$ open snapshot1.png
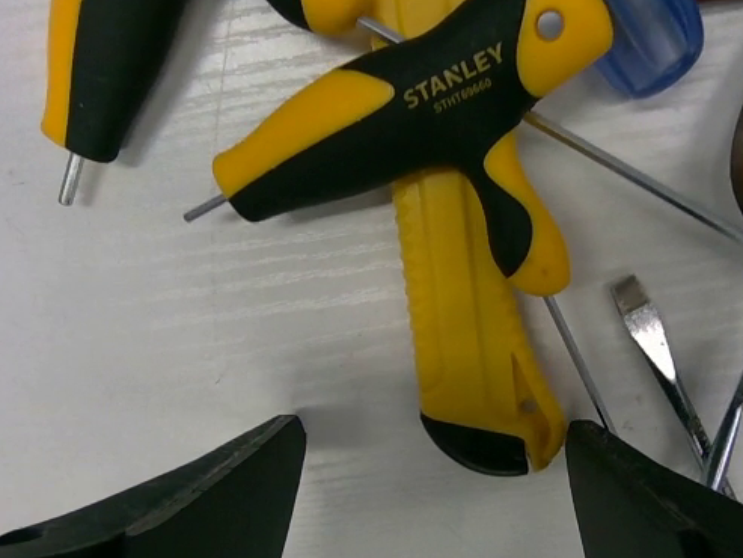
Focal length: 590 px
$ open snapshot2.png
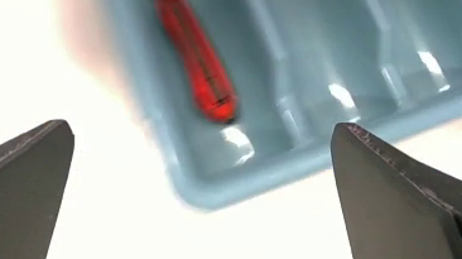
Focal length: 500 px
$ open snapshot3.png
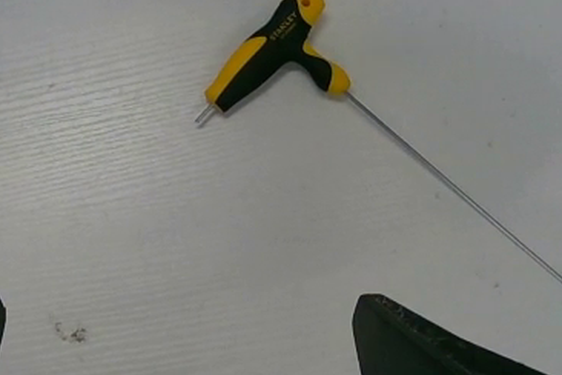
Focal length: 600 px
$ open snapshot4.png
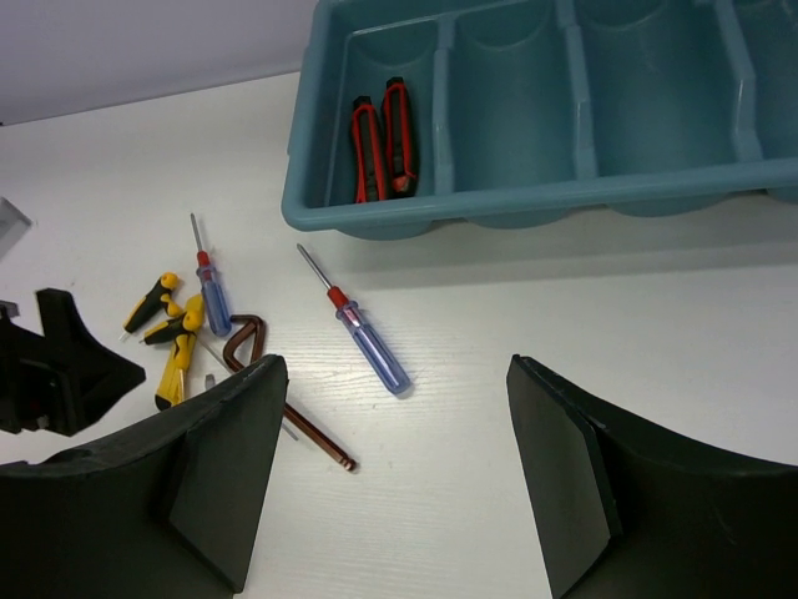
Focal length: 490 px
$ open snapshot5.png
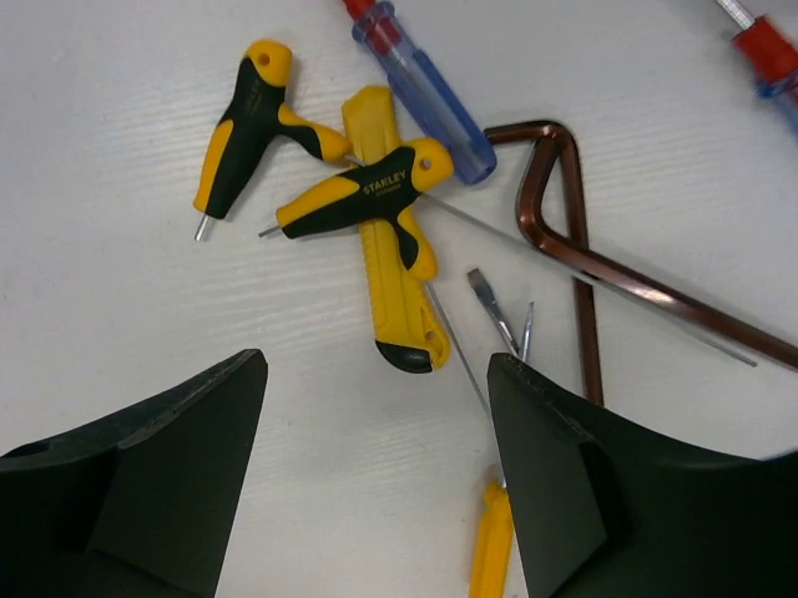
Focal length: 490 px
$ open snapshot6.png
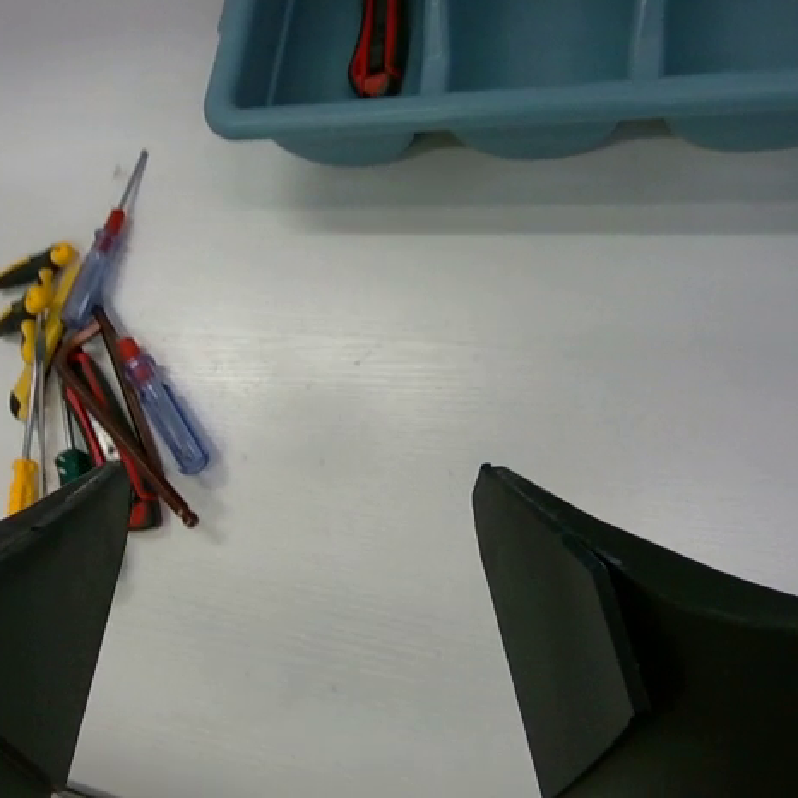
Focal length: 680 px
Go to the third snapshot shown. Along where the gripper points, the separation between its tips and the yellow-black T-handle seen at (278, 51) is 18.0 cm.
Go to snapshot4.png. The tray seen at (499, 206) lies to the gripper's right.
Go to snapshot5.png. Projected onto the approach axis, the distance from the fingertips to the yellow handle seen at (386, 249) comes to 7.0 cm.
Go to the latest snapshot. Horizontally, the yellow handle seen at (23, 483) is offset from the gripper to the left.
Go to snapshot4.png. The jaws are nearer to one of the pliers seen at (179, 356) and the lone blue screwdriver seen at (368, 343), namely the lone blue screwdriver.
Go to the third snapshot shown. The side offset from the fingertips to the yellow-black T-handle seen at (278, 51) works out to 4.4 cm right.
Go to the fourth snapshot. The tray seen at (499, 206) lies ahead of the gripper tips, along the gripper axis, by 21.3 cm.
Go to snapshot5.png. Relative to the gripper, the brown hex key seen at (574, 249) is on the right.
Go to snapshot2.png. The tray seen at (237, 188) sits 37.6 cm from the camera.
